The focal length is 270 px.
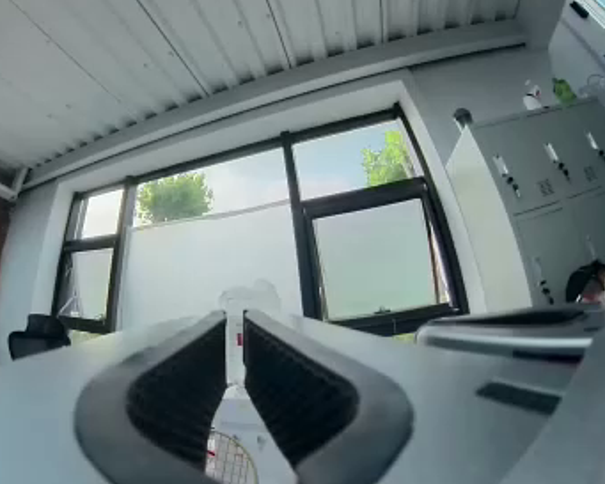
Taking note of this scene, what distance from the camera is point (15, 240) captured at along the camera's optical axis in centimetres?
199.4

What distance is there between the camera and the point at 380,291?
5.751ft

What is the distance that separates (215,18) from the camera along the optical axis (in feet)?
3.84

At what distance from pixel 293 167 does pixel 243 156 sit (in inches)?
18.87

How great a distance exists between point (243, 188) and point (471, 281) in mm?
1638

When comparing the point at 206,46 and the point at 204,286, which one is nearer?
the point at 206,46

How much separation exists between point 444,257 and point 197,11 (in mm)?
2094

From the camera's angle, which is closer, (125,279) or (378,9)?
(378,9)

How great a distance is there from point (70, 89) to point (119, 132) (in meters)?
0.61

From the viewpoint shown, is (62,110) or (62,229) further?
(62,229)

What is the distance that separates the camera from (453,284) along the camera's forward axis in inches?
64.28

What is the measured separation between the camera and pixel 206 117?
177.8 centimetres

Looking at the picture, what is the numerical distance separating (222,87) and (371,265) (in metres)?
1.65

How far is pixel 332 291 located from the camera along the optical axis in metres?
1.79

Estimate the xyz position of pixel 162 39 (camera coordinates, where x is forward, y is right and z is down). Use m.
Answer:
(1.196, -0.826, -1.252)

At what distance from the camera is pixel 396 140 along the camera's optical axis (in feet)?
6.26

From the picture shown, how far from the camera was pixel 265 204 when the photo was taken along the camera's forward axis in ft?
6.49

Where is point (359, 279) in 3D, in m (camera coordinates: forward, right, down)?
(1.786, 0.361, 0.239)

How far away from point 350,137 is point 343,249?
846mm

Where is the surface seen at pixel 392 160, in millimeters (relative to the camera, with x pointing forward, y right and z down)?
(1881, 661, -553)

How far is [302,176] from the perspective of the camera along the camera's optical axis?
197.0cm
